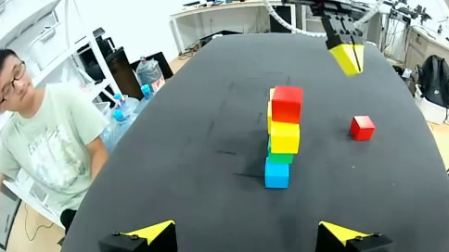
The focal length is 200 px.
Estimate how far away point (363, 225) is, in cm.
20.5
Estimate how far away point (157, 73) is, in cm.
181.4
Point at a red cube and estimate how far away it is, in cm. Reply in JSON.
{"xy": [361, 128], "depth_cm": 27.2}
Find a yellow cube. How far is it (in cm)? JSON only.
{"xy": [285, 134], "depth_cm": 20.3}
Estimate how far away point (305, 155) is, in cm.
28.9
